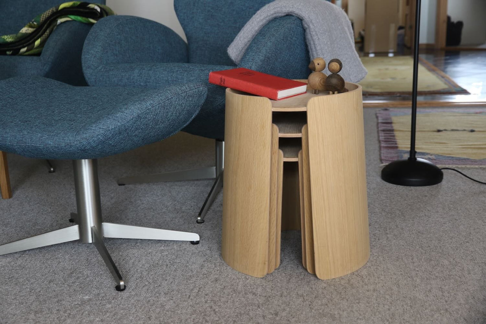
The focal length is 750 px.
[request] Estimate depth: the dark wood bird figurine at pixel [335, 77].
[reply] I'd estimate 1649 mm.
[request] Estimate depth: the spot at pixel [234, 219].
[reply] I'd estimate 1697 mm.
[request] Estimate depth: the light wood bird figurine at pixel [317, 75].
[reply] I'd estimate 1693 mm.
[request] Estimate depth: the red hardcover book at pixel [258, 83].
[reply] I'd estimate 1642 mm.
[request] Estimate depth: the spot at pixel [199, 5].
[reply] I'd estimate 2475 mm.
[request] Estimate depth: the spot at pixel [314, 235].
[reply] I'd estimate 1621 mm.
